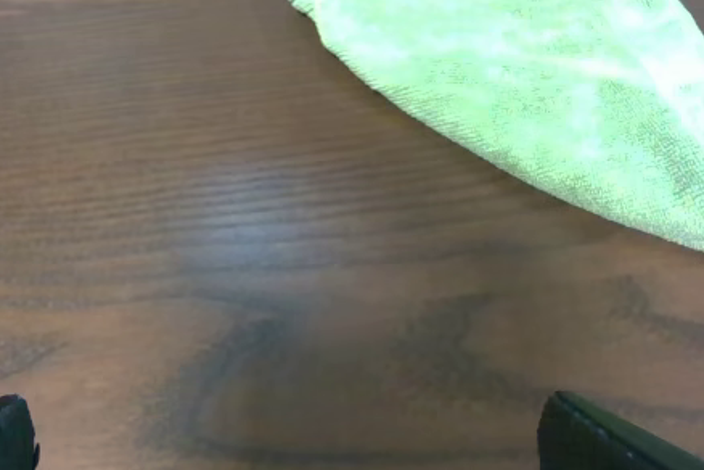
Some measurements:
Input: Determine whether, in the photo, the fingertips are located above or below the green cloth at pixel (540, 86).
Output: The fingertips appear below the green cloth at pixel (540, 86) in the photo.
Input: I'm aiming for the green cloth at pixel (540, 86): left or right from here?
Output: I'm going with right.
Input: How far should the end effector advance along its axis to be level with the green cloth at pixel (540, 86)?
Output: 15.5 centimeters along the approach axis.
